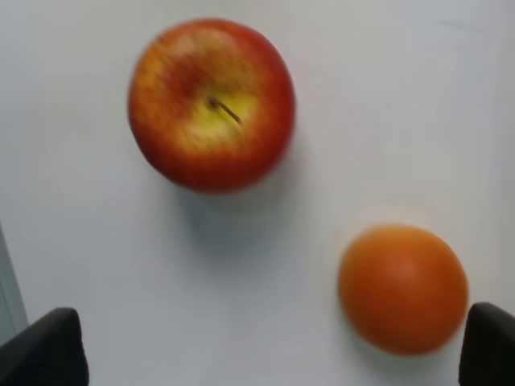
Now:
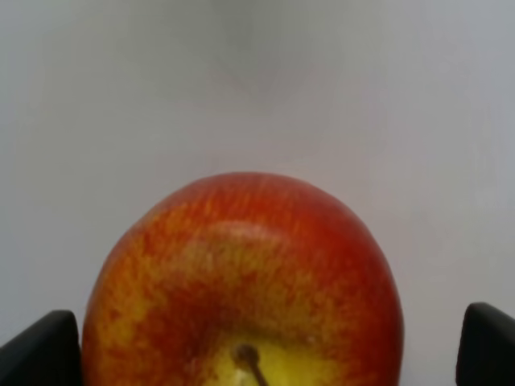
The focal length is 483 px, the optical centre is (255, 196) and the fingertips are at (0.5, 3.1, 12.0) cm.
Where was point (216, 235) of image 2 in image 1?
[194, 33]
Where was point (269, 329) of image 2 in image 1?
[222, 82]
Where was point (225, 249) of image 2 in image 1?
[199, 39]
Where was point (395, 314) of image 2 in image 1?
[286, 80]
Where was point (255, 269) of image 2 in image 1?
[213, 48]
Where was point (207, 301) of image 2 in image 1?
[191, 65]
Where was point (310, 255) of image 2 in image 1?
[240, 42]
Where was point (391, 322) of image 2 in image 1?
[284, 82]
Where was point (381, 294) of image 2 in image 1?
[278, 68]
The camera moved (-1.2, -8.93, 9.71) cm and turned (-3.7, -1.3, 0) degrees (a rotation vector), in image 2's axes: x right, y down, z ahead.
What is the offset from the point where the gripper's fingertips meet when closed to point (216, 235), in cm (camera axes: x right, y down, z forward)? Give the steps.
In image 1: (194, 33)
Lens distortion: small
With the camera's turn undone = (194, 33) rotated by (3.7, 1.3, 0) degrees = (204, -2)
Parallax in y = -2 − 235 = -237 px
Pixels from centre = -2 − 196 = -198 px
Depth = (focal length × move down − pixels from centre × move ahead) / parallax = (483 × (-8.93) − (-198) × 9.71) / (-237) = (-4313.19 − (-1922.58)) / (-237) = -2390.61 / (-237) = 10.1 cm
Right of the camera = (x − centre x) × depth / focal length = (216 − 255) × 10.1 / 483 = -0.8 cm
Down from the camera = (y − centre y) × depth / focal length = (235 − 196) × 10.1 / 483 = 0.8 cm
From the fingertips = (right, down, depth) − fingertips = (-0.8, 0.8, 10.1) − (0.5, 3.1, 12.0) = (-1.3, -2.3, -1.9) cm
If I closed now, would that point be between the fingertips? no
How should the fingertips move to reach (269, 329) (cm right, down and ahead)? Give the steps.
In image 1: (222, 82)
Lens distortion: small
With the camera's turn undone = (222, 82) rotated by (3.7, 1.3, 0) degrees = (233, 49)
Parallax in y = 49 − 329 = -280 px
Pixels from centre = 49 − 196 = -147 px
Depth = (focal length × move down − pixels from centre × move ahead) / parallax = (483 × (-8.93) − (-147) × 9.71) / (-280) = (-4313.19 − (-1427.37)) / (-280) = -2885.82 / (-280) = 10.3 cm
Right of the camera = (x − centre x) × depth / focal length = (269 − 255) × 10.3 / 483 = 0.3 cm
Down from the camera = (y − centre y) × depth / focal length = (329 − 196) × 10.3 / 483 = 2.8 cm
From the fingertips = (right, down, depth) − fingertips = (0.3, 2.8, 10.3) − (0.5, 3.1, 12.0) = (-0.2, -0.3, -1.7) cm
If I closed now, would that point be between the fingertips? yes
